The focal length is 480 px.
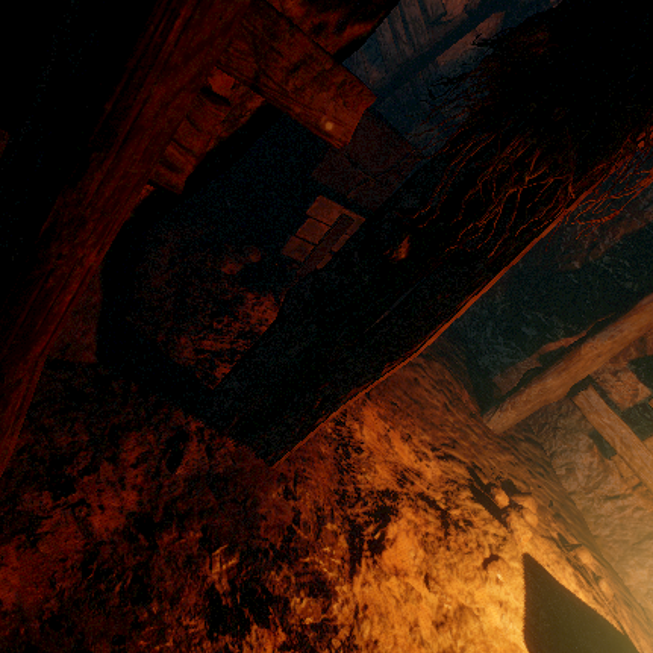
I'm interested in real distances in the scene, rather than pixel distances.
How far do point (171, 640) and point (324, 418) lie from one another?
119cm

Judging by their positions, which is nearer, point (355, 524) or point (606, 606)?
point (355, 524)

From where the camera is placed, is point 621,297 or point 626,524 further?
point 621,297

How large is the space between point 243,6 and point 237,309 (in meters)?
2.92

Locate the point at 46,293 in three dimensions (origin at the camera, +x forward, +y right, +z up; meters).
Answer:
(0.92, -0.55, 0.06)

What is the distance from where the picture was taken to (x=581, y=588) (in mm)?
4008

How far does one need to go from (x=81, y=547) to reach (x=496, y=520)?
329cm

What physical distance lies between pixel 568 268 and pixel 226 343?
4774 mm

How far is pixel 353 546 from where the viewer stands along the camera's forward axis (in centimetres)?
278

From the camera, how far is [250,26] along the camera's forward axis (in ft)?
3.42

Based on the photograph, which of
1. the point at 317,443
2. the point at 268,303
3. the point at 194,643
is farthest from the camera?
the point at 268,303

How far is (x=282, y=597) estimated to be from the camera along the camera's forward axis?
219 cm

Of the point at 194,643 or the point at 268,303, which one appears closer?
the point at 194,643

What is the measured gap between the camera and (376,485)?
334cm

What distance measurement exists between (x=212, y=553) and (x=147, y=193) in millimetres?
1622

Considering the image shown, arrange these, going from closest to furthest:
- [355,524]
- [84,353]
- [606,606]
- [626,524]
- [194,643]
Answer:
[194,643] < [84,353] < [355,524] < [606,606] < [626,524]

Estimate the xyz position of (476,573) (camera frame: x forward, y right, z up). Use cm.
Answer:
(328, 102, -171)

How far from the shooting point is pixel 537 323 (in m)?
6.64

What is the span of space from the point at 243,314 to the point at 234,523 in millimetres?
1702

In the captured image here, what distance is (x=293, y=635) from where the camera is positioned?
212 cm

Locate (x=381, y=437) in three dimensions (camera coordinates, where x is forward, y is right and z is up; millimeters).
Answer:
(4000, 437, -937)

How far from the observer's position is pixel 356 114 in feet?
4.44

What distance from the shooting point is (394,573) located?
9.38 ft
